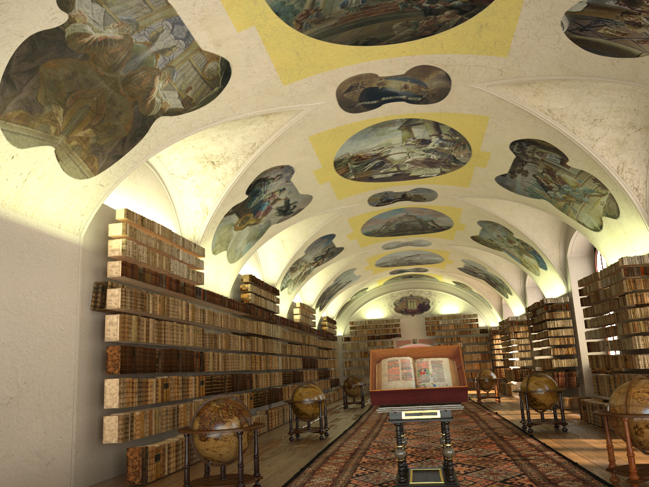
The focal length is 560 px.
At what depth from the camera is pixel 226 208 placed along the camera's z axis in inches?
566

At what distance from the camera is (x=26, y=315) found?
8172mm

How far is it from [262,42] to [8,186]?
15.0ft

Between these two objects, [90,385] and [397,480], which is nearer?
[397,480]

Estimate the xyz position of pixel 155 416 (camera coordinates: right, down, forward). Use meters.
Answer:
(-3.22, 3.09, 10.70)

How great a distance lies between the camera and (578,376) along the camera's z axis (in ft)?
64.5

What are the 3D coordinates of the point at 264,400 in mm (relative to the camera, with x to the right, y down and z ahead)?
(-1945, 4729, 18250)

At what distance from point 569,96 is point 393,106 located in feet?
12.1

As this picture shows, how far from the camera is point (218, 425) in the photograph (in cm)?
788

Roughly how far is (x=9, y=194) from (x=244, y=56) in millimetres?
4355

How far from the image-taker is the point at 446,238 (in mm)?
25520

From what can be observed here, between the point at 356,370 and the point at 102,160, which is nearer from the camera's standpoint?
the point at 102,160

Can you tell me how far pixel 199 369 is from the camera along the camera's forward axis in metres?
13.0

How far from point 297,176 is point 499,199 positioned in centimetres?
696

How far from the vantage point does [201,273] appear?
13648 millimetres

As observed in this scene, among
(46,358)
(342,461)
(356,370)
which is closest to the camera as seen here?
(46,358)

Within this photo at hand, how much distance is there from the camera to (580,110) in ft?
38.6

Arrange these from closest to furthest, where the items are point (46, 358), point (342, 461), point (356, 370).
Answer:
point (46, 358) < point (342, 461) < point (356, 370)

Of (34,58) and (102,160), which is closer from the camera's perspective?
(34,58)

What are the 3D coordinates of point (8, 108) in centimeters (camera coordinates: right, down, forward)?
(-414, -191, 736)

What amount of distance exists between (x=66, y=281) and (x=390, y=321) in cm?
2987

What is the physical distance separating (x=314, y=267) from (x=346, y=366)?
563 inches

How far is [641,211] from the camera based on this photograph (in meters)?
12.7
